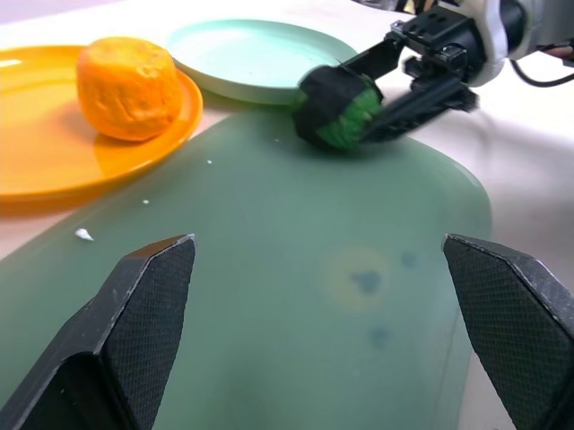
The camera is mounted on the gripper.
Looking at this photo, what's the depth of the spot at pixel <104, 150>?
a: 0.142 metres
b: 0.237 metres

b

Which is closest to the camera between the spot at pixel <491, 195> and the spot at pixel <40, 210>?
a: the spot at pixel <40, 210>
b: the spot at pixel <491, 195>

a

Which is at a greater distance from the camera, the spot at pixel <395, 271> or the spot at pixel <419, 17>?
a: the spot at pixel <395, 271>
b: the spot at pixel <419, 17>

b

From this vantage point, how far off is the spot at pixel <55, 66>?
a: 0.147 metres
b: 0.300 metres
c: 0.614 metres

b

How much distance lies between the spot at pixel <40, 210> and the spot at pixel <104, 150>, point to point?
a: 0.037 metres
b: 0.060 metres

b

How far away does the spot at pixel <34, 226> sit from the point where this was shot?
a: 0.358 metres
b: 0.189 metres
c: 0.100 metres

b

